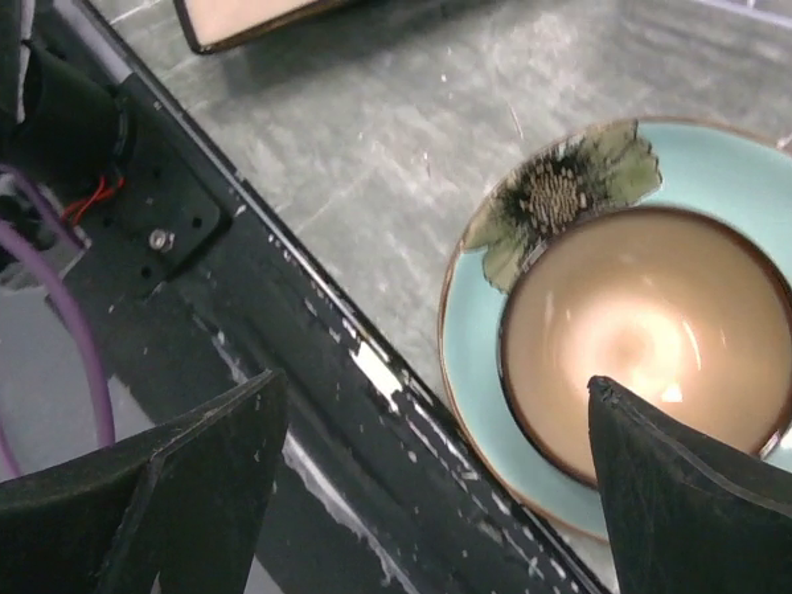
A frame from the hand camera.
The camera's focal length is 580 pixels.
[request] Horizontally, does moving the gripper right lead away from the pale green round plate near [696, 166]?
A) No
B) Yes
[reply] A) No
[request] For reaching the pale green round plate near [696, 166], does the brown bowl near [653, 304] go up or down in the picture?
A) up
B) down
[reply] A) up
[request] Need to move the gripper away from the brown bowl near [653, 304] — which way sideways should it go?
A) right
B) left
[reply] B) left
